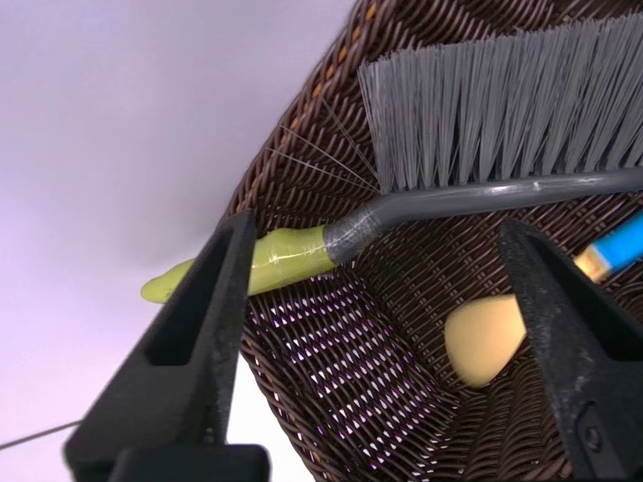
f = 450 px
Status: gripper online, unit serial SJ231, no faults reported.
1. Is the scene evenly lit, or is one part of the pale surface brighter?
Brighter toward the lower left
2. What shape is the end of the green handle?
Tapered with a rounded tip
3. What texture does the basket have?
Woven, like wicker
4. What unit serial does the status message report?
The unit serial is SJ231.
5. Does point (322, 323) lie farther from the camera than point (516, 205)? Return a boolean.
True
